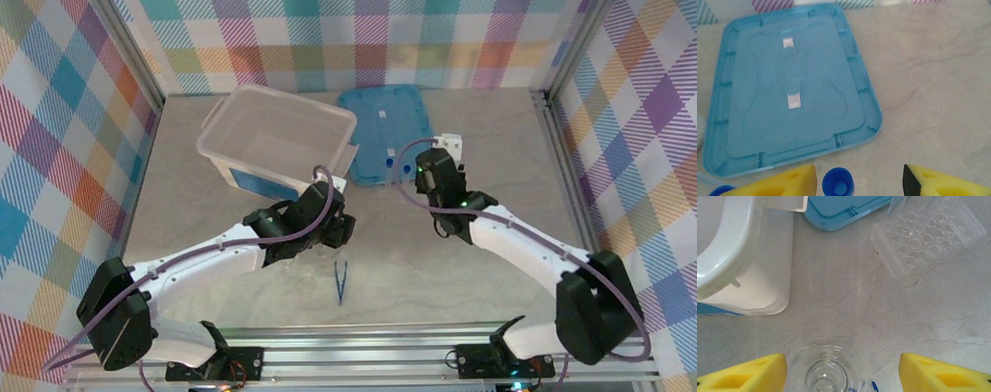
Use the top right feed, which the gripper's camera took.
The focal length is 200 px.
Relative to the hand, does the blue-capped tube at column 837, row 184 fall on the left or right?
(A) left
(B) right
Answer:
(A) left
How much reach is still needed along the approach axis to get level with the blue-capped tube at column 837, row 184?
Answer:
0.2 inches.
